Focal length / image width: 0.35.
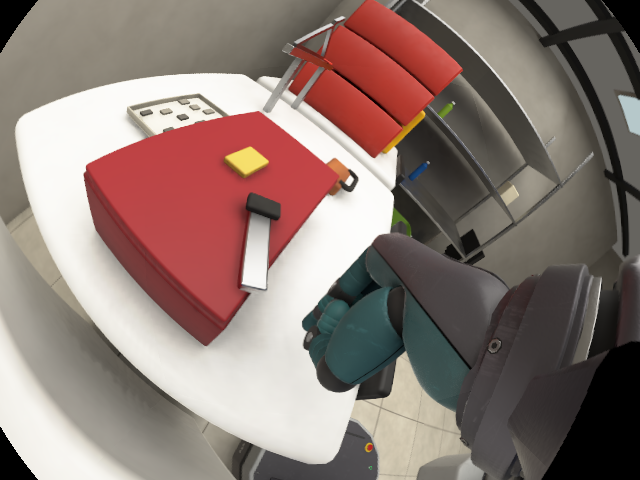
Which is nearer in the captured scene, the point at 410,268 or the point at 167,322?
the point at 410,268

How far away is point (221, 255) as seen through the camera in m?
0.114

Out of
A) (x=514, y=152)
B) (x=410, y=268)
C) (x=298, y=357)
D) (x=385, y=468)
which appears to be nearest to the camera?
(x=410, y=268)

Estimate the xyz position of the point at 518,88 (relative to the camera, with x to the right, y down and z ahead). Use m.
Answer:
(1.976, -1.508, 1.207)

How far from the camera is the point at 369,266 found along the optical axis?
0.114m

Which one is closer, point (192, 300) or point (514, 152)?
point (192, 300)

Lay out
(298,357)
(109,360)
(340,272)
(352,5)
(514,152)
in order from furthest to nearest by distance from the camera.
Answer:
(514,152)
(352,5)
(109,360)
(340,272)
(298,357)

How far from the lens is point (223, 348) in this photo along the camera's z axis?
14.7 cm

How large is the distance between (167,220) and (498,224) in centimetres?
297.1

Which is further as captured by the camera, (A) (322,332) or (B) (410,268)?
(A) (322,332)

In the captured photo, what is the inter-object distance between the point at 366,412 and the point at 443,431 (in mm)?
1028

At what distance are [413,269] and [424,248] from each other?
0.78 inches

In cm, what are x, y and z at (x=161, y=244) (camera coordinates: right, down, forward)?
(-8.1, 0.2, 9.5)

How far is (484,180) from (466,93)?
90.1 centimetres

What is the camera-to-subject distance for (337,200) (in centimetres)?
37.4

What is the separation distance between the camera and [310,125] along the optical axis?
52.2cm

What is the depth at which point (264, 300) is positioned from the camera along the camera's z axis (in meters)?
0.194

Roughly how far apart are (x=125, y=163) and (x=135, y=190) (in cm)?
2.7

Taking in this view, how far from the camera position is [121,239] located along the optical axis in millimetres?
95

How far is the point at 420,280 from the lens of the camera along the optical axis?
71mm

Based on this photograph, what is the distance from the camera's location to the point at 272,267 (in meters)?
0.220

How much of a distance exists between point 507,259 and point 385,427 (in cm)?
258.5

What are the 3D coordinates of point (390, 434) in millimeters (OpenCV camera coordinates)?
(451, 1245, 994)
